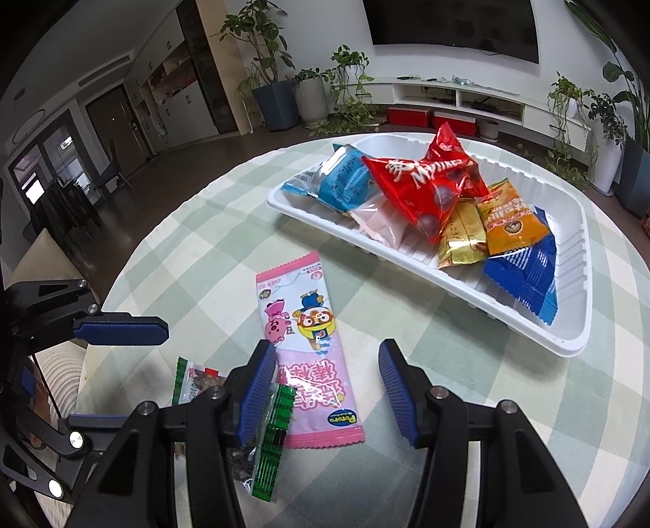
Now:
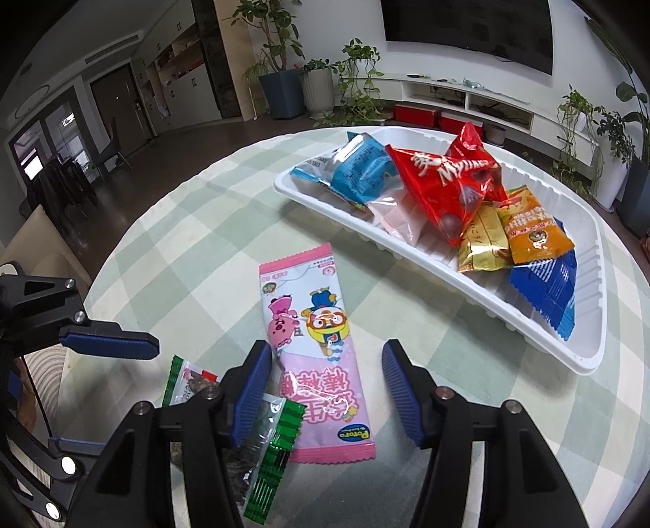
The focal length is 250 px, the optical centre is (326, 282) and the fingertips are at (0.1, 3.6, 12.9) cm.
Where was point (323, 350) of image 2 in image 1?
[312, 345]
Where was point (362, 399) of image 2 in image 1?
[349, 387]
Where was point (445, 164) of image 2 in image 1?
[418, 168]
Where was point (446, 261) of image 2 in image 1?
[427, 259]
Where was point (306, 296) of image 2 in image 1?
[296, 299]
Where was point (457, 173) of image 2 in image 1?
[430, 175]
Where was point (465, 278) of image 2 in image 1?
[444, 274]
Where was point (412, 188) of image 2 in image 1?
[389, 193]
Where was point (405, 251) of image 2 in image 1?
[383, 252]
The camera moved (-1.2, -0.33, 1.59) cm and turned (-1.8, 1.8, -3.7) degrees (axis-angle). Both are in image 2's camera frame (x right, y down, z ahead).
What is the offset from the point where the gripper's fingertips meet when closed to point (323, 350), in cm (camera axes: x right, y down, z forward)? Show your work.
In image 1: (312, 345)
Lens distortion: small
Without the rotation = (312, 345) rotated by (1.8, -1.8, 3.7) degrees = (300, 336)
Shift in x = 300 - 323 = -23 px
Pixels from centre = 300 - 326 = -26 px
Depth = (focal length · move right - pixels from centre · move ahead) / shift = (250 · (-1.2) - (-26) · 1.59) / (-23) = (-300 - (-41.34)) / (-23) = -258.66 / (-23) = 11.2 cm
Right of the camera = (x - centre x) · depth / focal length = (323 - 326) · 11.2 / 250 = -0.1 cm
Down from the camera = (y - centre y) · depth / focal length = (350 - 282) · 11.2 / 250 = 3.0 cm
Offset = (right, down, depth) - fingertips = (-0.1, 3.0, 11.2) - (0.1, 3.6, 12.9) = (-0.2, -0.6, -1.7) cm
Between the fingers? yes
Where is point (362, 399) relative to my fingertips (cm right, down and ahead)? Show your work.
In image 1: (349, 387)
Lens distortion: small
Without the rotation = (349, 387) rotated by (1.8, -1.8, 3.7) degrees = (334, 379)
Shift in x = 334 - 362 = -28 px
Pixels from centre = 334 - 326 = 8 px
Depth = (focal length · move right - pixels from centre · move ahead) / shift = (250 · (-1.2) - 8 · 1.59) / (-28) = (-300 - 12.72) / (-28) = -312.72 / (-28) = 11.2 cm
Right of the camera ≈ 1.8 cm
Down from the camera ≈ 5.8 cm
Offset = (right, down, depth) - fingertips = (1.8, 5.8, 11.2) - (0.1, 3.6, 12.9) = (1.7, 2.2, -1.7) cm
Between the fingers? maybe
